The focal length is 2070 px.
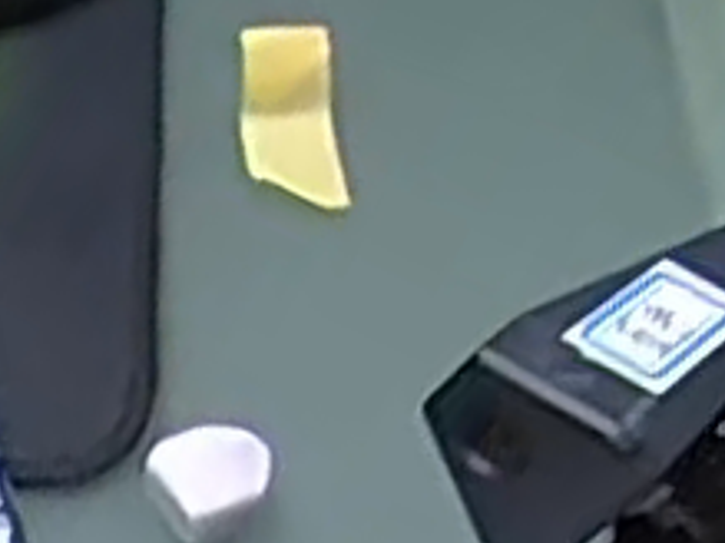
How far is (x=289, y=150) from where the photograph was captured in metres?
0.446

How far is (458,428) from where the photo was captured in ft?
0.922

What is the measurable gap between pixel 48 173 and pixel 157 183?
27mm

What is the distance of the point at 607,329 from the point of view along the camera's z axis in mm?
285

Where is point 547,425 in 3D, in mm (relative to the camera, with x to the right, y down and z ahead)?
(25, 20, 276)

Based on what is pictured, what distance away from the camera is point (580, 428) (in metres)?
0.273

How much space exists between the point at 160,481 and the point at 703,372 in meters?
0.114

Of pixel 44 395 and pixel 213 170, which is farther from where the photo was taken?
pixel 213 170

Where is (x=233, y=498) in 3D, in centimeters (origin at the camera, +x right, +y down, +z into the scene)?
(-2.2, 3.9, 35.8)

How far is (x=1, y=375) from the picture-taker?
376 mm

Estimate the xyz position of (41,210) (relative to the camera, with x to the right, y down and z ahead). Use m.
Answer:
(-0.065, -0.012, 0.415)

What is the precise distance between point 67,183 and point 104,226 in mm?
14

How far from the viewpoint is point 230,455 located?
0.364m

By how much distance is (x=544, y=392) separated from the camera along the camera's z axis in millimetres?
274

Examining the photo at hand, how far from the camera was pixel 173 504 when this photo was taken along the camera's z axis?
0.359m

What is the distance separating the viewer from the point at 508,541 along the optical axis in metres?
0.286

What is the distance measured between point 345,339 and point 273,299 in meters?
0.017

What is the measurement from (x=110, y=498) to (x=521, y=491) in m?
0.107

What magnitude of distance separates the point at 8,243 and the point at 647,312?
0.159m
